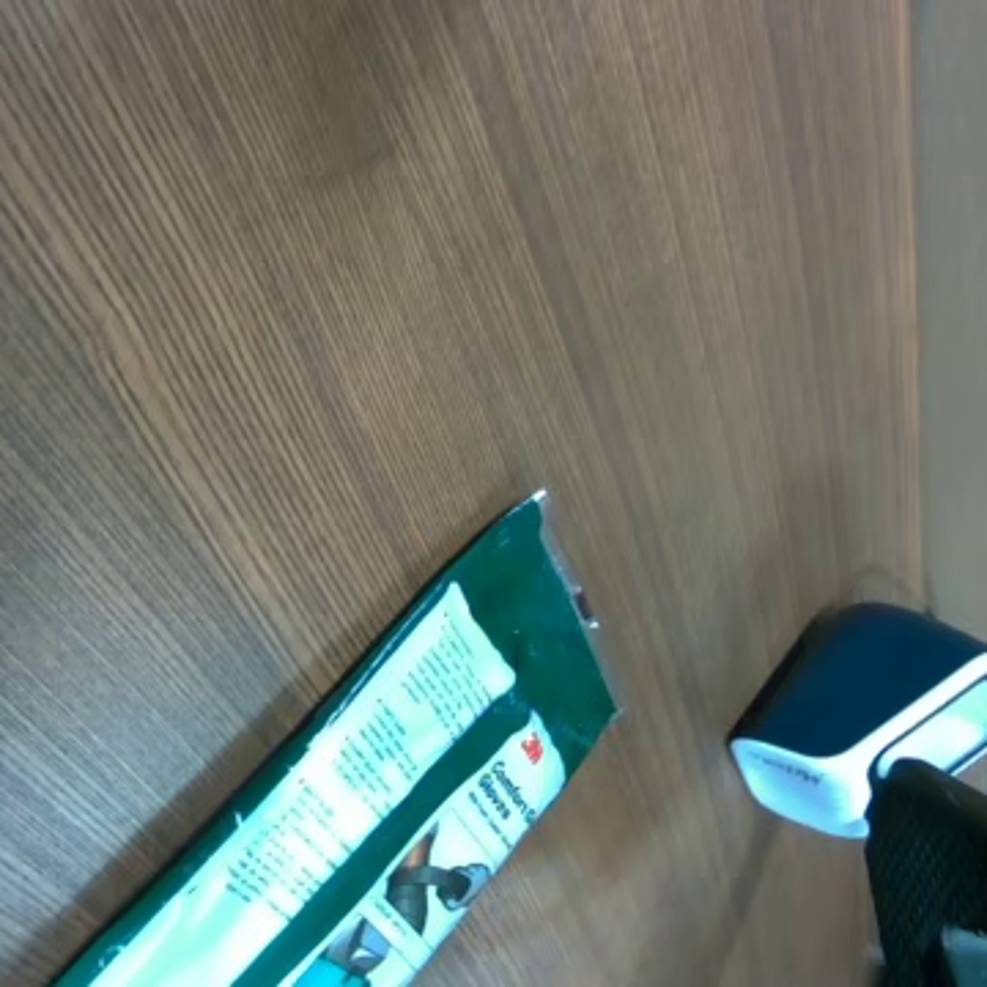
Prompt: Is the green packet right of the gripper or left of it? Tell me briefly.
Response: Confirmed: left.

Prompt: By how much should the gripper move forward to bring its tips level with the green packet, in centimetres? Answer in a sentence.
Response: The green packet is 12.8 cm ahead.

